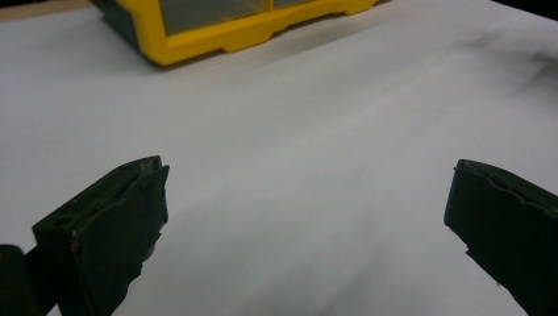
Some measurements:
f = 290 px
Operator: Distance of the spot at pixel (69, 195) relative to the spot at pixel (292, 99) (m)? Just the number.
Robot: 0.169
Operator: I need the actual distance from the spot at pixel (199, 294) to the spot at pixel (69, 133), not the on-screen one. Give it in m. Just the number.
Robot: 0.143
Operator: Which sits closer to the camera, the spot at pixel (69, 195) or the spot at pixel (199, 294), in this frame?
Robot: spot at pixel (199, 294)
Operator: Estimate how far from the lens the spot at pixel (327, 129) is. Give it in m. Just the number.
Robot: 0.221
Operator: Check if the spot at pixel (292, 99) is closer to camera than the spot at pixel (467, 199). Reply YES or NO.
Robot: NO
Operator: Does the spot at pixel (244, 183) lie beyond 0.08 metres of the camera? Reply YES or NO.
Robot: YES
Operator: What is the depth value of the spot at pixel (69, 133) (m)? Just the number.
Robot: 0.191
